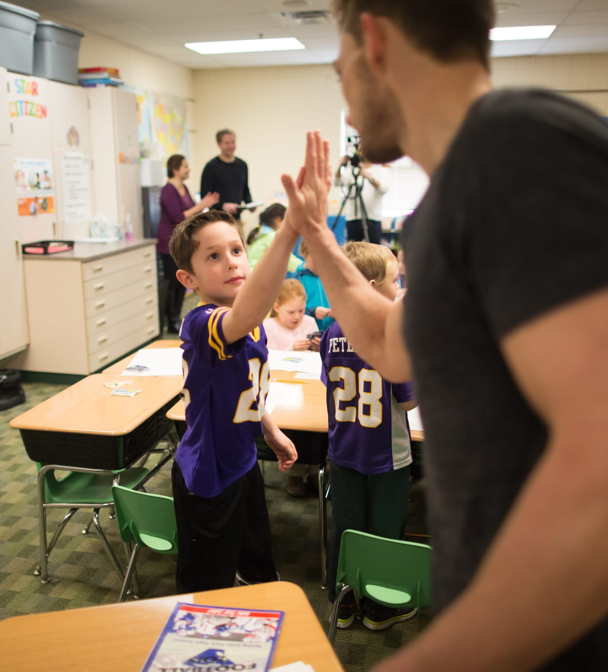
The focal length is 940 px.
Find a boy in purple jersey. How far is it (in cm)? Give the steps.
Location: (226, 406)
Edges: (223, 587), (226, 213)
Span in pixels = √((226 - 223)² + (587 - 213)²) = 374 px
Actual span ≈ 111.1 cm
Depth = focal length · actual span / span in pixels = 940 · 111.1 / 374 = 279.2 cm
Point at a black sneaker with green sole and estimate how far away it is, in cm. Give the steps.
Location: (386, 617)
Edges: (363, 620), (417, 612)
Span in pixels = √((417 - 363)² + (620 - 612)²) = 55 px
Actual span ≈ 18.1 cm
Depth = focal length · actual span / span in pixels = 940 · 18.1 / 55 = 309.3 cm
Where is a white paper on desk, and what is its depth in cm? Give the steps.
Location: (157, 361)
Edges: (122, 372), (181, 359)
Span in pixels = √((181 - 122)² + (372 - 359)²) = 60 px
Actual span ≈ 23.5 cm
Depth = focal length · actual span / span in pixels = 940 · 23.5 / 60 = 368.2 cm
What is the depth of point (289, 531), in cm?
357.3
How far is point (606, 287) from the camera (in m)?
1.866
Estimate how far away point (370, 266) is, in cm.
306.0
